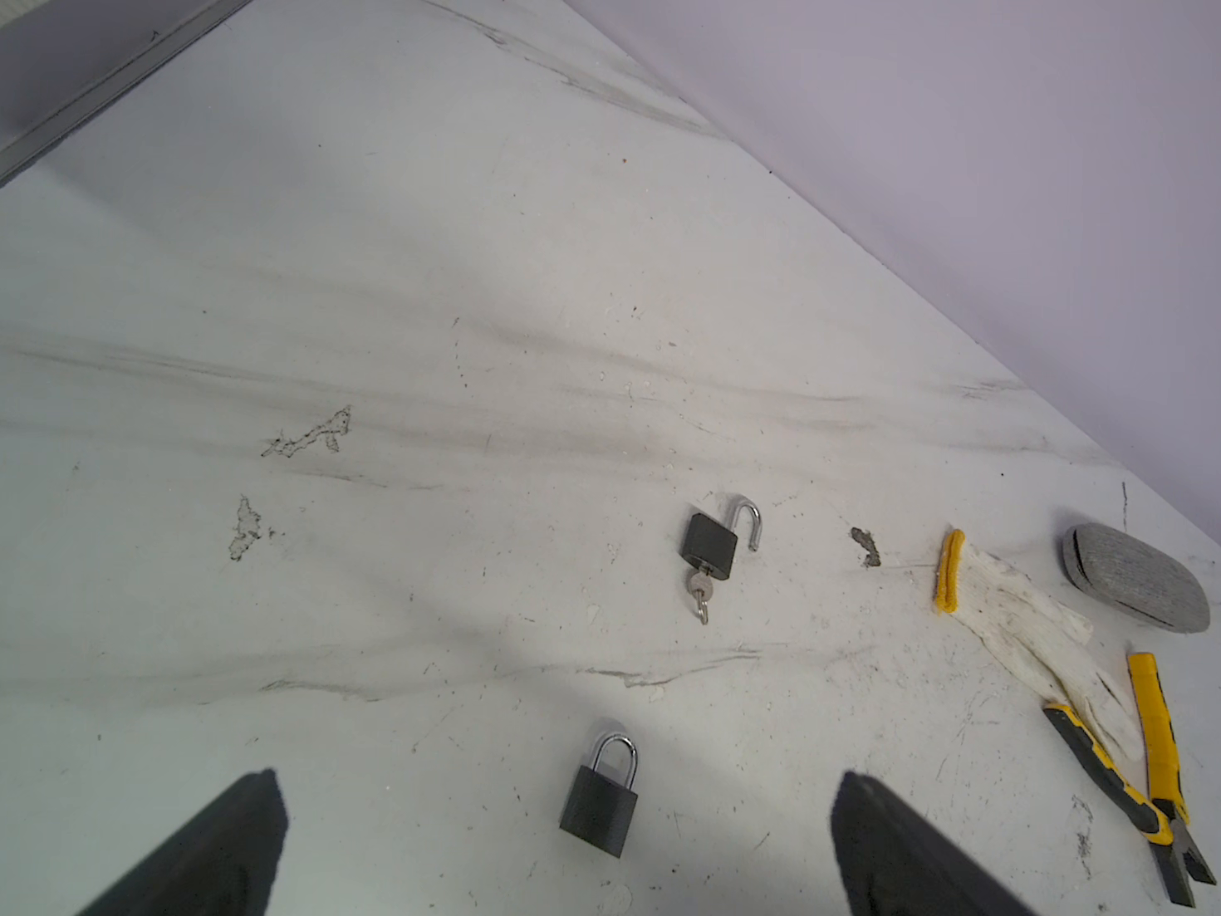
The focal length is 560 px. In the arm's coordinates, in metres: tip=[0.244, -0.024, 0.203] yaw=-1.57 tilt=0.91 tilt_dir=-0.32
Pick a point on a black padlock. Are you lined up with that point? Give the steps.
Black padlock: at (597, 815)
Where the gripper would land if lowered straight down: (402, 765)
Gap right in the image ≈ 0.091 m
Gap up in the image ≈ -0.023 m
Image right, in the arm's axes = (cos(yaw), sin(yaw)) = (cos(-1.57), sin(-1.57)) = (0.001, -1.000)
Image up, in the arm's axes = (-sin(yaw), cos(yaw)) = (1.000, 0.001)
Move = gap right × image right + gap up × image up = 0.091 × (0.001, -1.000) + (-0.023) × (1.000, 0.001) = (-0.023, -0.091) m
Goal = tip + move = (0.244, -0.024) + (-0.023, -0.091) = (0.221, -0.115) m
Distance to move = √((-0.023)² + (-0.091)²) = 0.094 m
Lined up (within 0.02 m)? 0.094 ≥ 0.02, so no
